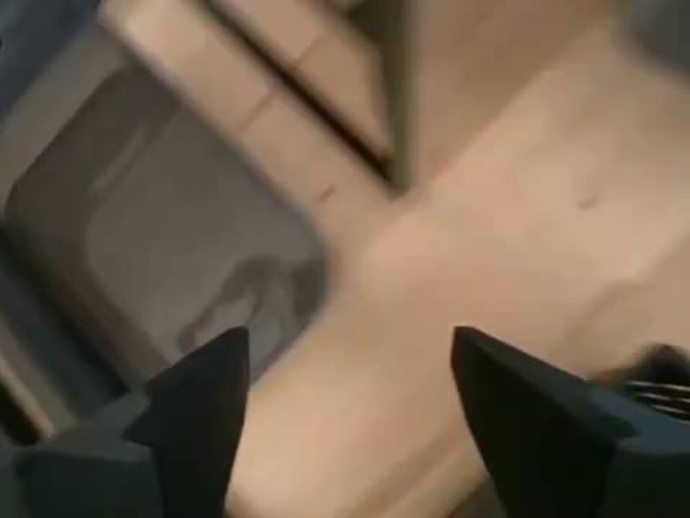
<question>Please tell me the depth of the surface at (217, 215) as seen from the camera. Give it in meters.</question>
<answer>0.235 m</answer>
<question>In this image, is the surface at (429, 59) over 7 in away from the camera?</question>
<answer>yes</answer>
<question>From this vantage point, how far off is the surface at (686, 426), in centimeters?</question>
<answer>6.4 cm</answer>
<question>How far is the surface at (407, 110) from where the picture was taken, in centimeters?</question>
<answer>22.4 cm</answer>
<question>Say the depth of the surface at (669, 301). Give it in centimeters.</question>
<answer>20.6 cm</answer>
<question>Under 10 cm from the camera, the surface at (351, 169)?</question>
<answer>no</answer>
